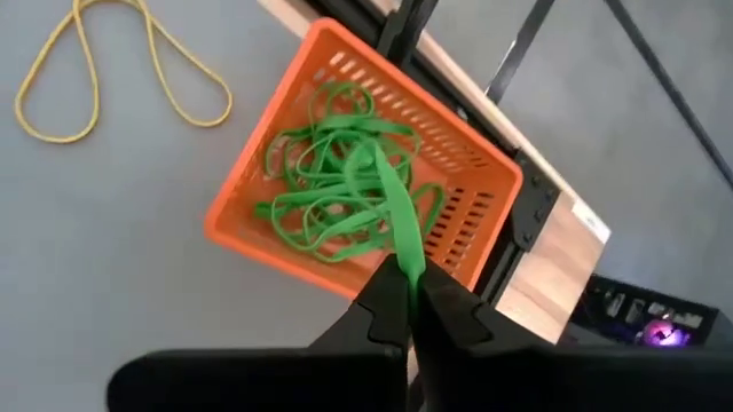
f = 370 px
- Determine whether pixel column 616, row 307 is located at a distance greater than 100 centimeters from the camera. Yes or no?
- yes
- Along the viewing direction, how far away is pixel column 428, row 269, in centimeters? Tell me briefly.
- Relative to the camera, pixel column 428, row 269 sits at a depth of 9.3 centimeters.
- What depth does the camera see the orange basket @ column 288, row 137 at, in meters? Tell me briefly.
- The depth of the orange basket @ column 288, row 137 is 0.215 meters.
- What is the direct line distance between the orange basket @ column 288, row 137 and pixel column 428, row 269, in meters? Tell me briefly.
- Between the orange basket @ column 288, row 137 and pixel column 428, row 269, the distance is 0.148 meters.
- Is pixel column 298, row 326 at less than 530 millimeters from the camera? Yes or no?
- yes
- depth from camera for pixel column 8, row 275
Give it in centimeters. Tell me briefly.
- From the viewpoint of this photo, pixel column 8, row 275 is 17.1 centimeters away.
